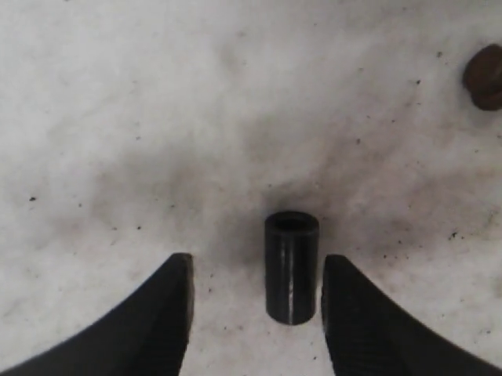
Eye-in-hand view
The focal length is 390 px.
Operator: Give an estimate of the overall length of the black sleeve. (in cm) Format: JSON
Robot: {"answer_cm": 3.7}
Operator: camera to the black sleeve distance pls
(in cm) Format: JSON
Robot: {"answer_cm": 12.1}
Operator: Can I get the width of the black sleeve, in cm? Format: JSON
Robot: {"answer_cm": 1.6}
